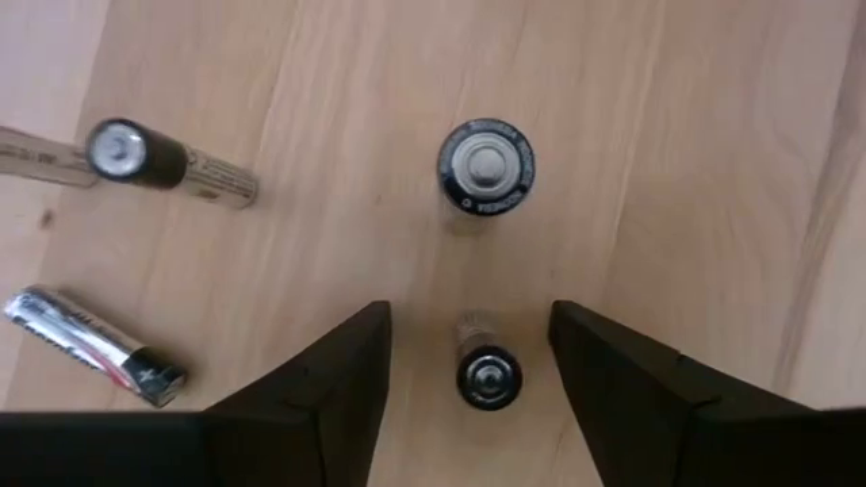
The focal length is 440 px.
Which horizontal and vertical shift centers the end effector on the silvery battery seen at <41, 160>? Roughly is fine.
10 centimeters left / 4 centimeters up.

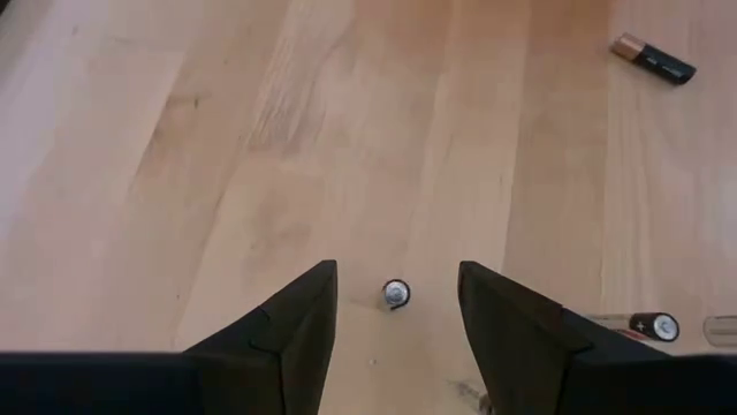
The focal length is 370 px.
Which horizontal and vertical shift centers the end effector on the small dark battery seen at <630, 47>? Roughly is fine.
14 centimeters right / 7 centimeters up.

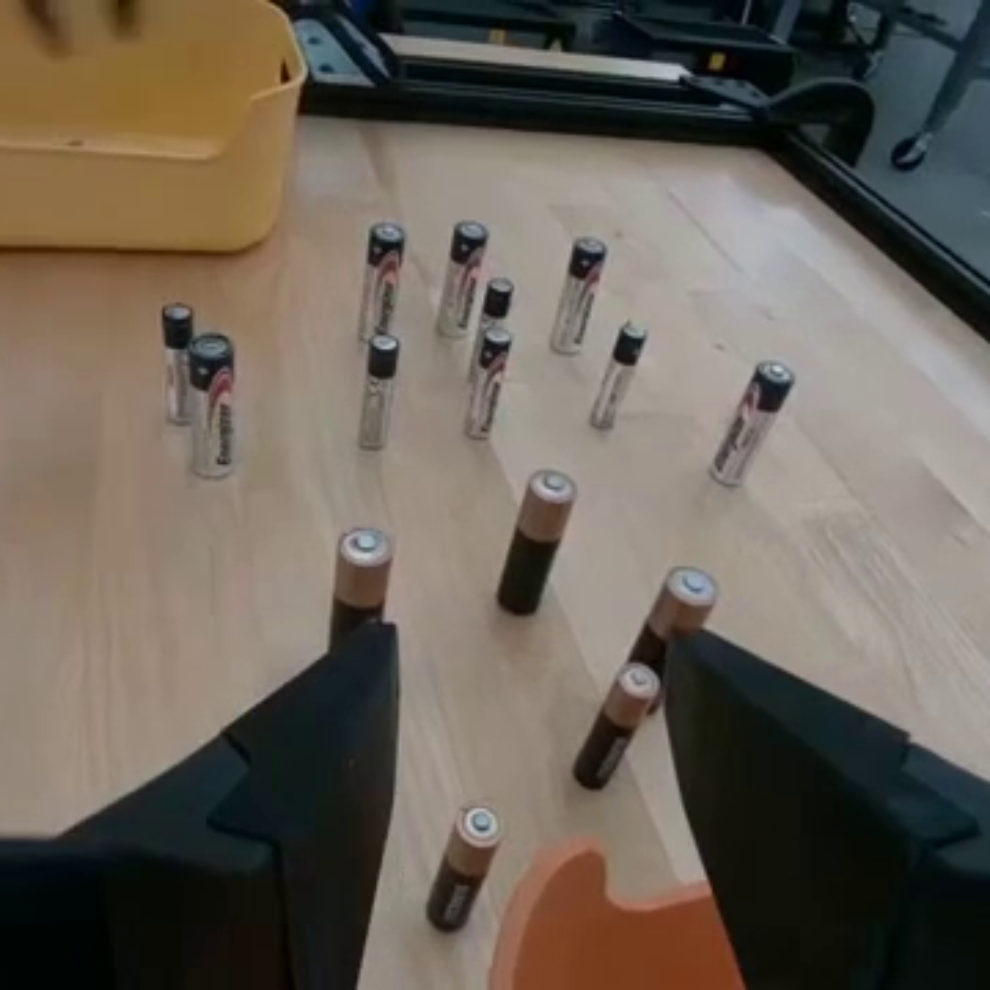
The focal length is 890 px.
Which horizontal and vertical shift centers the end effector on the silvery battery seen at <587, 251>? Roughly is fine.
4 centimeters right / 2 centimeters up.

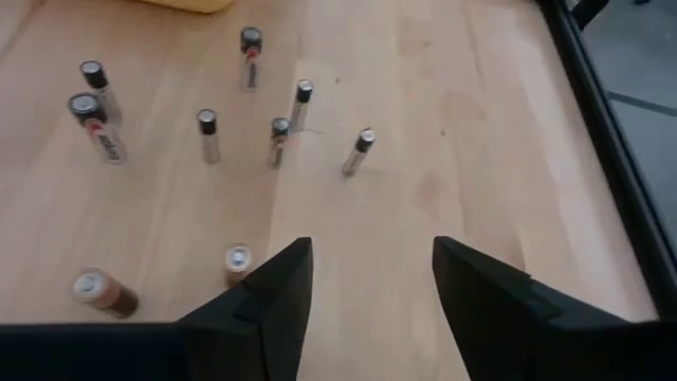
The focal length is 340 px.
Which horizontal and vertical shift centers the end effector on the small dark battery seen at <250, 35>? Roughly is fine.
7 centimeters left / 7 centimeters up.

